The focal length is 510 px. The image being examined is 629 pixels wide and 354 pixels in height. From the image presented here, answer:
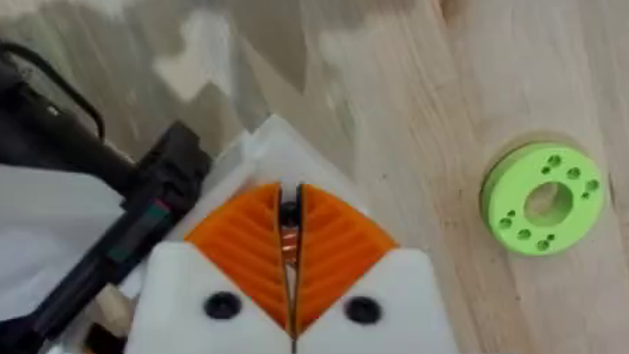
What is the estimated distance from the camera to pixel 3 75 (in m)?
0.183

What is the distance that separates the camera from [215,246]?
6.42 inches

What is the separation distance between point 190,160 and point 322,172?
51mm

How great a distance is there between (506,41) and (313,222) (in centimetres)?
26.6

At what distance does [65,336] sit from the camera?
0.222 m

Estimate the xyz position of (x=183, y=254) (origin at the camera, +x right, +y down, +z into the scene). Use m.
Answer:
(-0.040, 0.024, 0.154)

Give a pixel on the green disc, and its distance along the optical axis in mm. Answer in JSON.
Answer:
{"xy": [544, 200], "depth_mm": 417}

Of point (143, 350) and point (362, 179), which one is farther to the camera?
point (362, 179)

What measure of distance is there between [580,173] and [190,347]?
354mm

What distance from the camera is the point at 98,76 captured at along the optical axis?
1.149ft

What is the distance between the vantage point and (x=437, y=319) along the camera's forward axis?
0.455 ft

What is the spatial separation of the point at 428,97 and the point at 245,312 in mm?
282

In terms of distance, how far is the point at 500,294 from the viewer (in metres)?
0.446

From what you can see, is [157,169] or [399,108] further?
[399,108]

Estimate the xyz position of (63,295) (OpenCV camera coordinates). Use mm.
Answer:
(-95, 45, 189)

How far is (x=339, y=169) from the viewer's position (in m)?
0.392

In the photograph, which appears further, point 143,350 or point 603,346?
point 603,346

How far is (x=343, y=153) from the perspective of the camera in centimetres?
38.8
